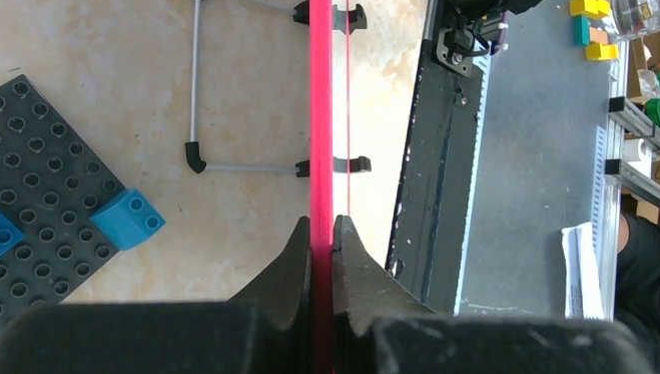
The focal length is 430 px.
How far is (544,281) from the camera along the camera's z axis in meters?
0.67

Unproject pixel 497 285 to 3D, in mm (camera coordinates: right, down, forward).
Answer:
(226, 132, 590)

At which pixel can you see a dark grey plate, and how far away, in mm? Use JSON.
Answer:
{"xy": [18, 153], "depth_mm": 265}

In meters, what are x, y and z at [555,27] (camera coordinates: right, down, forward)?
(0.377, -0.266, 0.713)

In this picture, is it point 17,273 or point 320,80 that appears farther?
point 17,273

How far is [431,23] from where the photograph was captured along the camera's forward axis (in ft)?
1.72

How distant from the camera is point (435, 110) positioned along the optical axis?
524 millimetres

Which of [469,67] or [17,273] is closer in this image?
[17,273]

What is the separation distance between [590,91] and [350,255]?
84.8cm

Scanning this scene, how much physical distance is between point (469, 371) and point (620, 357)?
11 millimetres

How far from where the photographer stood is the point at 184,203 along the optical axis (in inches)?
13.43

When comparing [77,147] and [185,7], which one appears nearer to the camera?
[77,147]

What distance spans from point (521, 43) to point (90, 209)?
62.0 cm

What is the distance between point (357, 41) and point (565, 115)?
0.45 metres

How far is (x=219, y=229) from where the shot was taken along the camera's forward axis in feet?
1.18

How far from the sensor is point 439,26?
522mm

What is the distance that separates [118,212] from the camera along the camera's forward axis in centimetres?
27.9

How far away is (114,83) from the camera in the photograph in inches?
12.22
